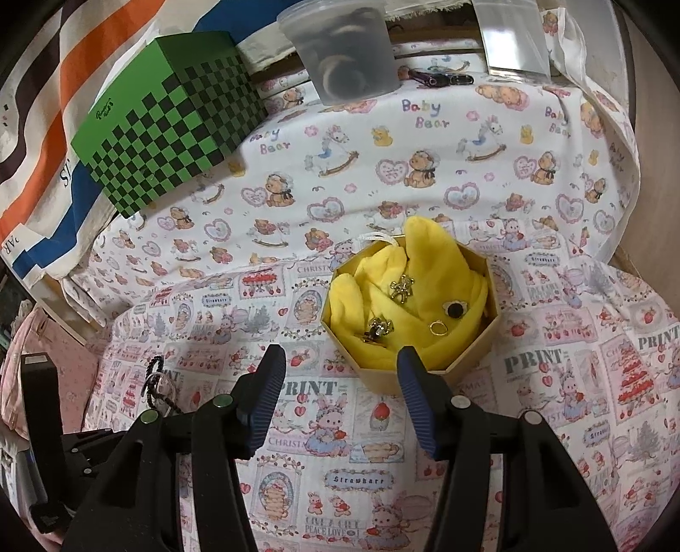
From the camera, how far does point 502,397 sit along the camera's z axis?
0.132m

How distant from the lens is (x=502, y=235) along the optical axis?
8.59 inches

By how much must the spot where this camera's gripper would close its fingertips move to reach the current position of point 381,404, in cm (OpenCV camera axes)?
(2.8, 4.6, 3.5)

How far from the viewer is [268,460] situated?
0.506ft

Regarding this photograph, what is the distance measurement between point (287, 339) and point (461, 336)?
0.476ft

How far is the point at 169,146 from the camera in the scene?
16.6 centimetres

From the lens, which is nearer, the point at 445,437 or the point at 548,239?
the point at 445,437

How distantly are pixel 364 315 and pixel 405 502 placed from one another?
14.1cm

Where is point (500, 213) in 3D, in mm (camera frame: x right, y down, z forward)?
(165, -72, 222)

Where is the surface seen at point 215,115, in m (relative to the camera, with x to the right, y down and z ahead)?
(-0.103, -0.141, 0.167)

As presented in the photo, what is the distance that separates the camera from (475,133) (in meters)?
0.168

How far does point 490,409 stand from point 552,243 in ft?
0.591

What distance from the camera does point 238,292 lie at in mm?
270

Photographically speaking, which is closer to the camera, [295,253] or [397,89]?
[397,89]

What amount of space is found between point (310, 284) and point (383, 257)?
8.3 cm

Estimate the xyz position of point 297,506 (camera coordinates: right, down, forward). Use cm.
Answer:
(-2.7, 14.8, 12.5)

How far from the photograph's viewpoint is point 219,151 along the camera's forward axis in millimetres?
177

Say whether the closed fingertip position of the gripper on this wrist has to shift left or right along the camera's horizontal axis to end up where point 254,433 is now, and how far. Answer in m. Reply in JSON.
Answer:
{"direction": "left", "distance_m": 0.028}

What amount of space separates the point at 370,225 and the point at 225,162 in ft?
0.514

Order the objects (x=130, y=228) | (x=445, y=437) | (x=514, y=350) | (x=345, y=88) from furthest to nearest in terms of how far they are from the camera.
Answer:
(x=130, y=228), (x=345, y=88), (x=514, y=350), (x=445, y=437)

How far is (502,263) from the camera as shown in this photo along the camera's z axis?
205 mm

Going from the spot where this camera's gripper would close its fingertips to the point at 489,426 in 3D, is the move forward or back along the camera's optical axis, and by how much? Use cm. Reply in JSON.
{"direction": "back", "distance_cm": 6.5}

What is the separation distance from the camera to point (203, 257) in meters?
0.317

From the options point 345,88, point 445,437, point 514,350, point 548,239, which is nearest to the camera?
point 445,437

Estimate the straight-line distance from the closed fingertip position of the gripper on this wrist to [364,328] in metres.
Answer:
0.065

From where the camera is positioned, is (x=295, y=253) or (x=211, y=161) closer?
(x=211, y=161)

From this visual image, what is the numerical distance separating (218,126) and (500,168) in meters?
0.250
